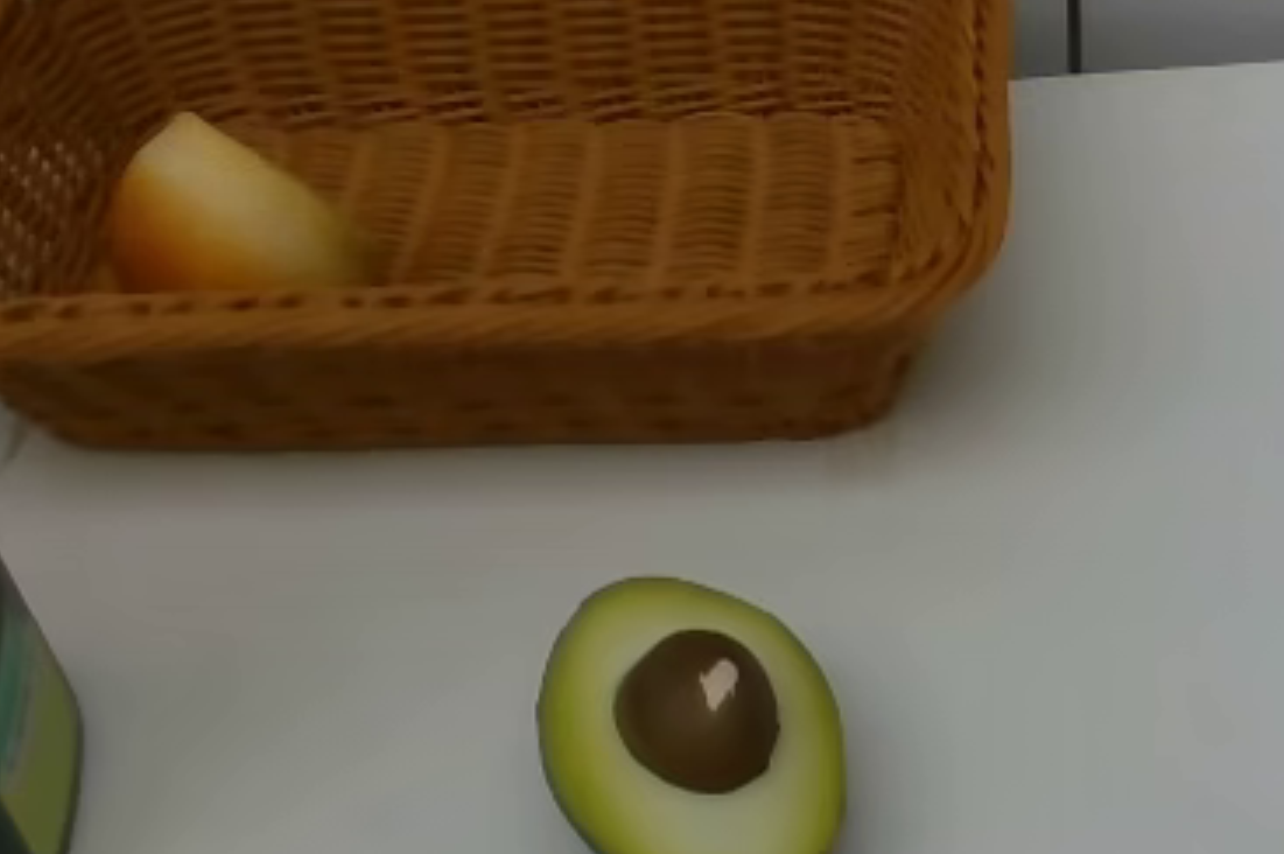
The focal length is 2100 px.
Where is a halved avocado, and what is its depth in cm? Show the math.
Pixel: (697, 750)
Endpoints: (542, 677), (836, 824)
Size in pixels = √((836 - 542)² + (824 - 677)²) = 329 px
Physical size ≈ 7.2 cm
Depth = focal length × physical size / size in pixels = 2100 × 7.2 / 329 = 46.0 cm
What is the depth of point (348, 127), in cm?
68.2
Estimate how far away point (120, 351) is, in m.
0.51
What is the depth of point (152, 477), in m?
0.58
